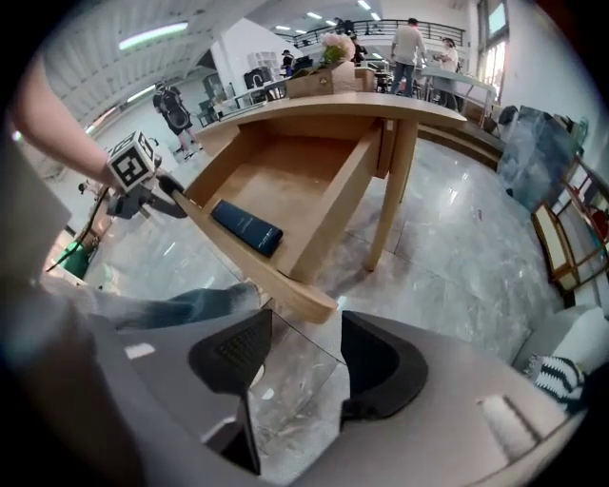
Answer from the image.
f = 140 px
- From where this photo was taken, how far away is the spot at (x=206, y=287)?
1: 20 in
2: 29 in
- 1: 20 in
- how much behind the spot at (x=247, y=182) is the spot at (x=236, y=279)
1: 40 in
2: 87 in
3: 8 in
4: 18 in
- 3: 8 in
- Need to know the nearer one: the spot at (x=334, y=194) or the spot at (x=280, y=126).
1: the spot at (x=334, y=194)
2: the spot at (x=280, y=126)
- 1: the spot at (x=334, y=194)
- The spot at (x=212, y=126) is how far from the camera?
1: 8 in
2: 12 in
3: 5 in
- 2: 12 in
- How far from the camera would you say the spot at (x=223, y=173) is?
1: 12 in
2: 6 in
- 1: 12 in
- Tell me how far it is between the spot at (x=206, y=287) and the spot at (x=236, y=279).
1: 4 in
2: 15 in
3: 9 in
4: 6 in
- 4: 6 in
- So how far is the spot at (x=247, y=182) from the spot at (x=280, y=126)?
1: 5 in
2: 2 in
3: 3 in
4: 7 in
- 4: 7 in
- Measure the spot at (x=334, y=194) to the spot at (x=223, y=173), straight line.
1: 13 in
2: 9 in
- 1: 13 in
